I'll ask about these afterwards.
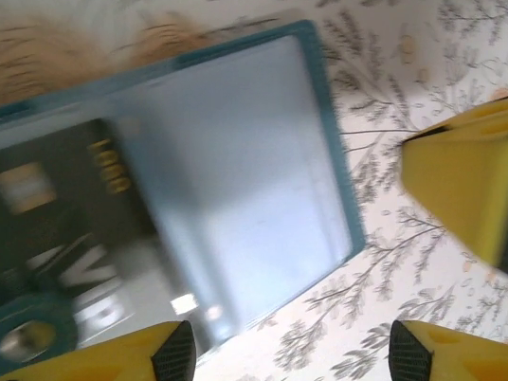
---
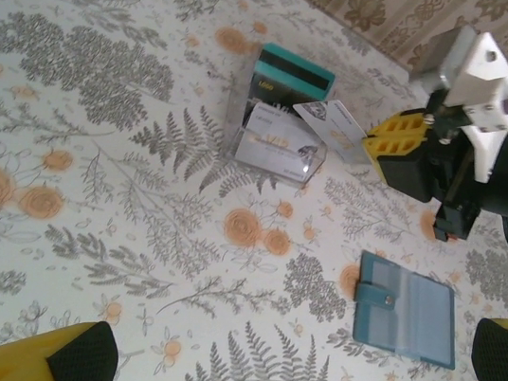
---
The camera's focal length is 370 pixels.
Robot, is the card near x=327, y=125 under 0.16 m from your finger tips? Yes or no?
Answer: No.
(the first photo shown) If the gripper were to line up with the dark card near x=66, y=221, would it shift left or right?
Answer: Left.
